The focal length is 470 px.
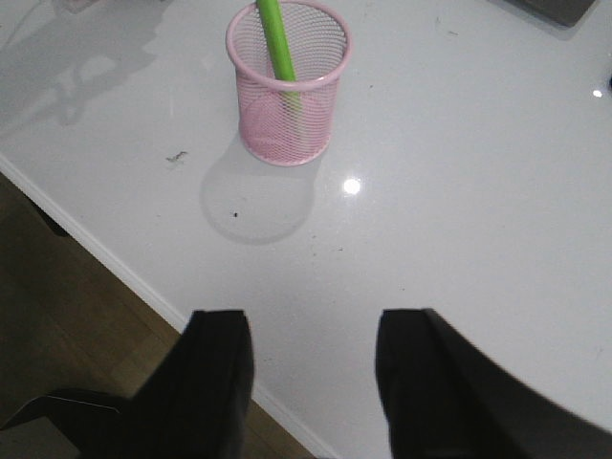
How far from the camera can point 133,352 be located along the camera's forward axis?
1.032 metres

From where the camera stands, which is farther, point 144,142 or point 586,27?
point 586,27

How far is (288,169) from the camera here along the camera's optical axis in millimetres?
397

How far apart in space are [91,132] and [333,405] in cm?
29.4

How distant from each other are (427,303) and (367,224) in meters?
0.076

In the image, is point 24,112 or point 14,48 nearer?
point 24,112

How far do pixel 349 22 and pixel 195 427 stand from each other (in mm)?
477

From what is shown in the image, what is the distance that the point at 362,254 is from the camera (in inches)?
14.36

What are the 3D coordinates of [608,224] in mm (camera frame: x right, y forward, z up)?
(252, 392, -5)

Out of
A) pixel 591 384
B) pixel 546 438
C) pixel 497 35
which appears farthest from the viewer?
pixel 497 35

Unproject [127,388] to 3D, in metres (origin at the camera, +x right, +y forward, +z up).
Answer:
(-0.368, 0.998, -0.358)

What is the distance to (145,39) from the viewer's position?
0.456 metres

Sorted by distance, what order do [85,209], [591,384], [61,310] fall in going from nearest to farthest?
1. [591,384]
2. [85,209]
3. [61,310]

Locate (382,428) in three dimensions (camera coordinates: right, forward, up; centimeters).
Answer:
(5.1, 30.7, -13.6)

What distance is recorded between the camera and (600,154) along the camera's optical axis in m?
0.426

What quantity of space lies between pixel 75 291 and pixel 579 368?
3.410ft

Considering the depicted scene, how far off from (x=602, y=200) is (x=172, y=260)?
35.9 centimetres

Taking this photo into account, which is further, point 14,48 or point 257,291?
point 14,48

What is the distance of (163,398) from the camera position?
0.083 meters

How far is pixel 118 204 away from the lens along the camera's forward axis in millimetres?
372

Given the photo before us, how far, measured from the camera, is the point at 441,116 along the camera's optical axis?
17.15 inches

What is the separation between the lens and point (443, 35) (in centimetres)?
48.5

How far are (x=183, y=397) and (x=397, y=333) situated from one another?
0.152 ft
